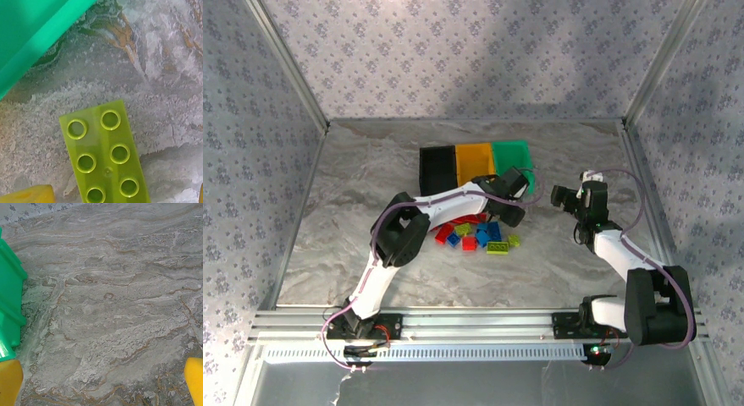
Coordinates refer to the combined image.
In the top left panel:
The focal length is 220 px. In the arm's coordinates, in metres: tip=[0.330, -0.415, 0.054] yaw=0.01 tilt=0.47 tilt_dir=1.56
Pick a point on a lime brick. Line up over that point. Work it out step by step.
Lime brick: at (107, 185)
Spot straight below the gripper: (125, 186)
Gap right in the picture ≈ -0.008 m
Gap up in the picture ≈ 0.000 m
Picture right, in the arm's axes = (cos(yaw), sin(yaw)) = (cos(0.01), sin(0.01)) = (1.000, 0.010)
Picture up, in the arm's axes = (-sin(yaw), cos(yaw)) = (-0.010, 1.000)
Move = gap right * picture right + gap up * picture up = -0.008 * (1.000, 0.010) + 0.000 * (-0.010, 1.000) = (-0.008, 0.000) m
Goal = tip + move = (0.330, -0.415) + (-0.008, 0.000) = (0.322, -0.415) m
Distance to move = sqrt((-0.008)^2 + 0.000^2) = 0.008 m
Lined up to begin with (within 0.02 m)? 0.008 < 0.02, so yes
